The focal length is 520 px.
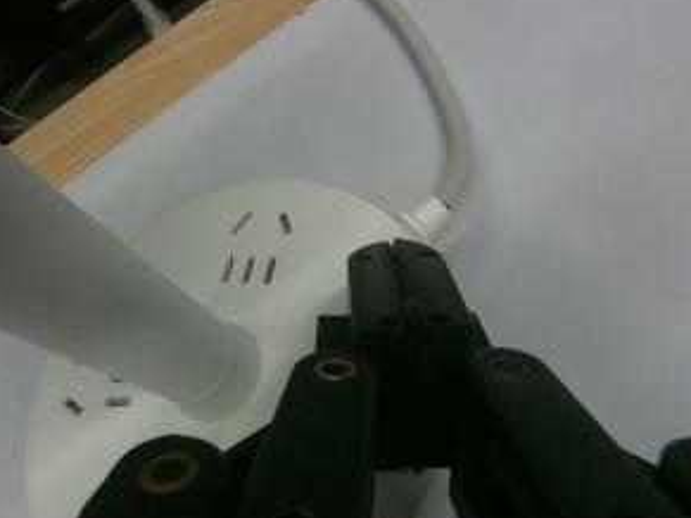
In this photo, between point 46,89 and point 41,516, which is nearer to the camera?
point 41,516

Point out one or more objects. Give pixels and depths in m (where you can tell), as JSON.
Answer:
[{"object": "tapering stem", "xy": [17, 257], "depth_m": 0.069}, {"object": "white cable", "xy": [445, 115]}]

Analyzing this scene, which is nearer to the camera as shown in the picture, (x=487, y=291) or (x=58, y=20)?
(x=487, y=291)

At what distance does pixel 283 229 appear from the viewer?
0.140 metres

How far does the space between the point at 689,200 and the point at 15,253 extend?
0.513 feet

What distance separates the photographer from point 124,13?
1.575 m

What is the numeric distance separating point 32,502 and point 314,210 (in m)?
0.101

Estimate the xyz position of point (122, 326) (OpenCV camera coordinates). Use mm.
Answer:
(-38, 12, 87)

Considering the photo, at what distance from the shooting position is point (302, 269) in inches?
5.19

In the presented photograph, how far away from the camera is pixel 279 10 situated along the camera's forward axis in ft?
0.902

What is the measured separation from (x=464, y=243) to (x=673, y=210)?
0.056 meters

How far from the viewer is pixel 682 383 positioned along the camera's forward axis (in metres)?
0.120

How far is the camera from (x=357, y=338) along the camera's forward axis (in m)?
0.079

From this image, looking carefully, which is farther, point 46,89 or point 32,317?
point 46,89

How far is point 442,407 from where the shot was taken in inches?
3.14

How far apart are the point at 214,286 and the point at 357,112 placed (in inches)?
3.70

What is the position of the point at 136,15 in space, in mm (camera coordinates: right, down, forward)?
(-630, -733, 1554)

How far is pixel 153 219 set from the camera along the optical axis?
204 millimetres
